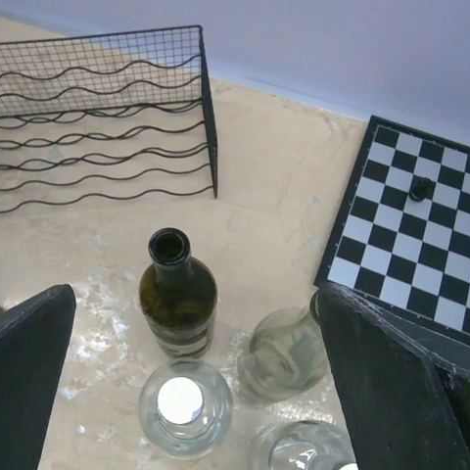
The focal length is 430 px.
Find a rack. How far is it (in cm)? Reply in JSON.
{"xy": [70, 119], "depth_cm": 71.2}
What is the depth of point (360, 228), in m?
0.608
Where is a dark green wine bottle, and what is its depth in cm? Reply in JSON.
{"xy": [176, 289], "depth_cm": 34.5}
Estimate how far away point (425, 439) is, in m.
0.082
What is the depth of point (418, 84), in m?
0.653
